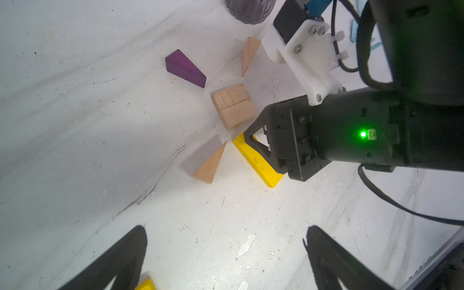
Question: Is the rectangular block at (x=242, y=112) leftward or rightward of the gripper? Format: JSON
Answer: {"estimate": "right"}

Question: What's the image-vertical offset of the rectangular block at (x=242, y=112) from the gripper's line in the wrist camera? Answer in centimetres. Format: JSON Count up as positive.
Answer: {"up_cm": 1.2}

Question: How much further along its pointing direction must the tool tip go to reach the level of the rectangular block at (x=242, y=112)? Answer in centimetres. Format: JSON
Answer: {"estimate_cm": 19.0}

